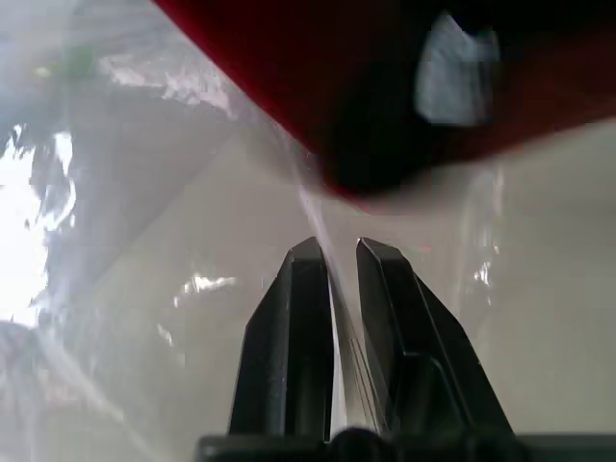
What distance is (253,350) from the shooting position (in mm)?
65

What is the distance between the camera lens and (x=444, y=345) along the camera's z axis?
2.55 inches

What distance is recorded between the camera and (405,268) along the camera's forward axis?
7.7 centimetres

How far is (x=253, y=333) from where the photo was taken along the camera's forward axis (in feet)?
0.221

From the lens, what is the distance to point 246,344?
6.6cm

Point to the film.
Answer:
(144, 193)

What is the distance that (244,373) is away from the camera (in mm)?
62
